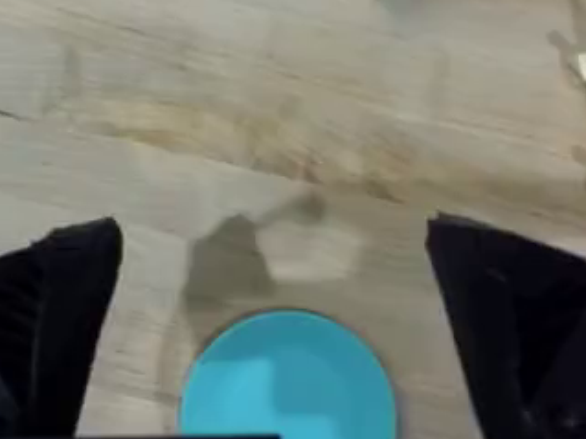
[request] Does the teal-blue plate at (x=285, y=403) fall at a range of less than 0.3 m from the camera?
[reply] no
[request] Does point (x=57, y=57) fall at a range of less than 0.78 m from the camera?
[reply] yes
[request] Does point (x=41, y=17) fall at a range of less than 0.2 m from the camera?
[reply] no
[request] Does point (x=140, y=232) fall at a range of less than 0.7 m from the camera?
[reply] yes
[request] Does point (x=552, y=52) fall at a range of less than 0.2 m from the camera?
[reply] no
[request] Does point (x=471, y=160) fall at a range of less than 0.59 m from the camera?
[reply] yes
